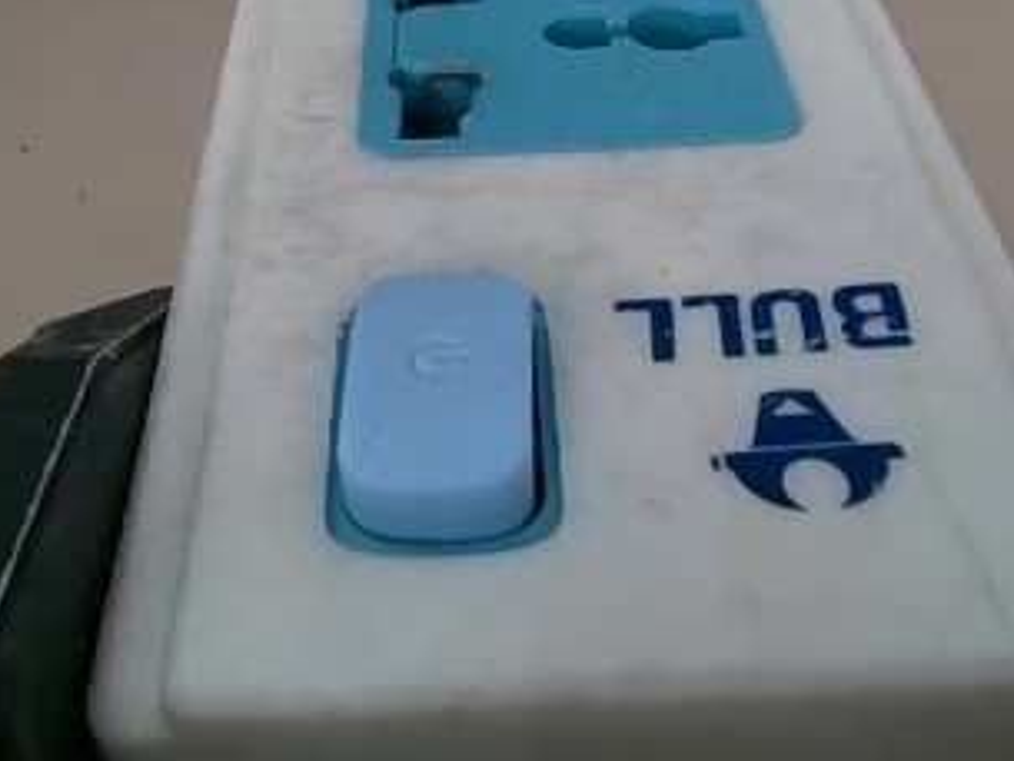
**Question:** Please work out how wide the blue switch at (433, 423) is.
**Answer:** The width across the blue switch at (433, 423) works out to 1.0 cm.

